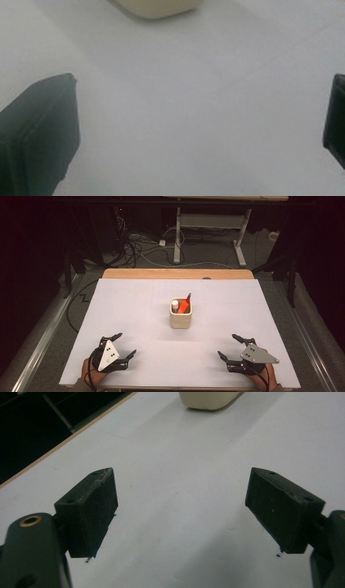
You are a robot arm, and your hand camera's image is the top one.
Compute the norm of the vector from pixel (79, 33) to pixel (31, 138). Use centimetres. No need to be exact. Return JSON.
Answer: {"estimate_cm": 17}
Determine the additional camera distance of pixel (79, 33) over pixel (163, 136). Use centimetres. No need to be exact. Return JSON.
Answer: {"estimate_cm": 5}
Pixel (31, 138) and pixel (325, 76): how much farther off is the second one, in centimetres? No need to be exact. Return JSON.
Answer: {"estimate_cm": 20}
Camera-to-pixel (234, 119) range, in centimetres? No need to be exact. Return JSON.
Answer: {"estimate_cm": 20}
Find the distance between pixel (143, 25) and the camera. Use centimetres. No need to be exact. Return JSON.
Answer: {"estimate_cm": 25}
